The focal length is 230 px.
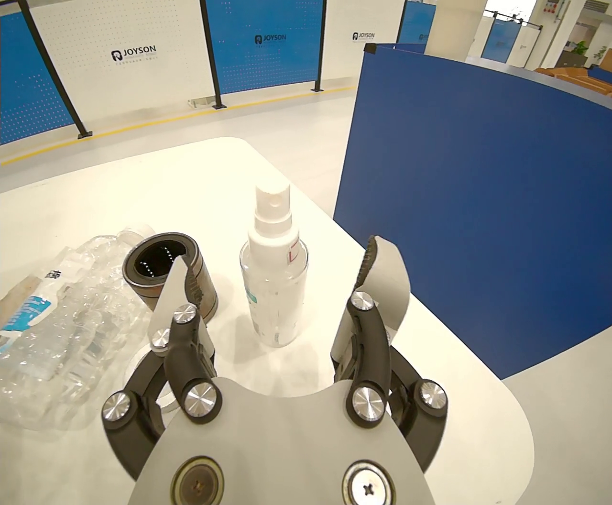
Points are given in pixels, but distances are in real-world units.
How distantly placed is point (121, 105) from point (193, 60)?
2.866ft

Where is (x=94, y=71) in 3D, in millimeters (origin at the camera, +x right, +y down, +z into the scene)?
(-1821, -1575, 1938)

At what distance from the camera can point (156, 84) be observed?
2.260 metres

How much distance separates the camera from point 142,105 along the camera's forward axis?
7.623 feet

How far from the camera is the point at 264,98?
2.989 meters

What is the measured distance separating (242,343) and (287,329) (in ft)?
0.153

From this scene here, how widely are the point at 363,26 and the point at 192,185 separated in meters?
3.950

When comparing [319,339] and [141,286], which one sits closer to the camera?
[141,286]

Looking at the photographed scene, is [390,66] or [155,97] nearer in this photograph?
[390,66]

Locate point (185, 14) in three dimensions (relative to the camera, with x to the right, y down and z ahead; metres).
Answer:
(-1.021, -2.164, 2.006)

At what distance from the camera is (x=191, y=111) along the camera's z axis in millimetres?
2610

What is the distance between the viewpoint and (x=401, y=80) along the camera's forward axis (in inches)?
16.81

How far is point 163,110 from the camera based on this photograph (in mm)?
2534

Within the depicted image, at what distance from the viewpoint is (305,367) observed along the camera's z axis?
0.580 ft

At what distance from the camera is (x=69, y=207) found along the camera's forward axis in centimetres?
31.1

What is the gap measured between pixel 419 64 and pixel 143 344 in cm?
57.8
